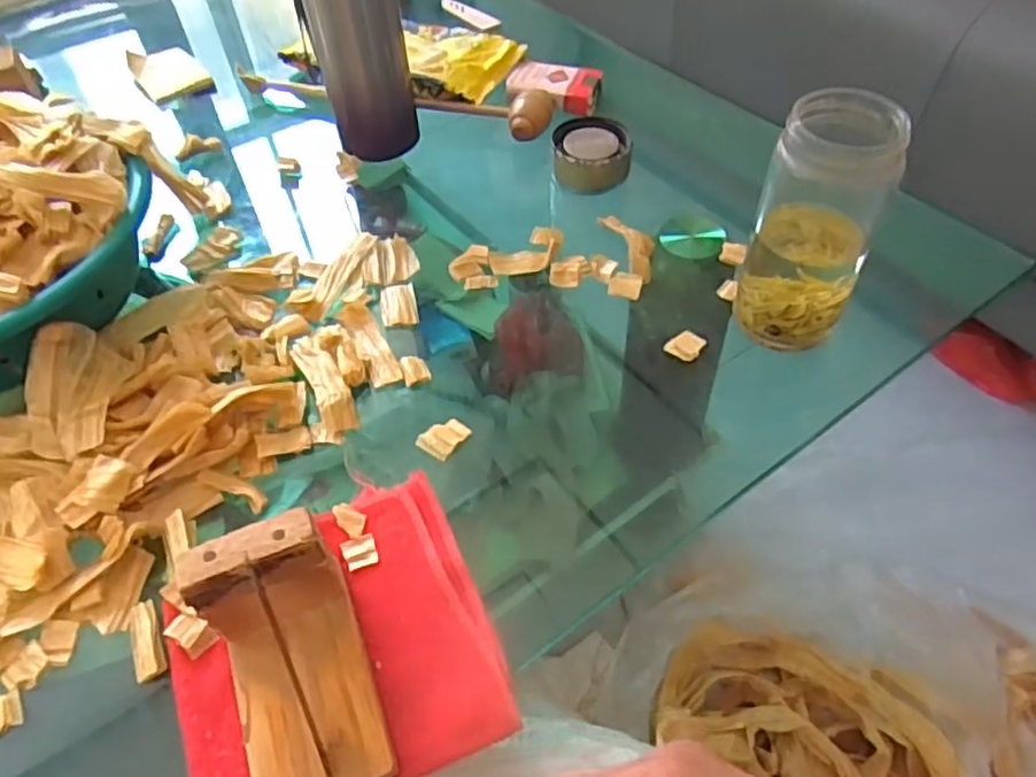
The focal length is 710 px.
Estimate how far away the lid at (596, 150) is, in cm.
59.5
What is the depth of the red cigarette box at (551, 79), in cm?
67.2
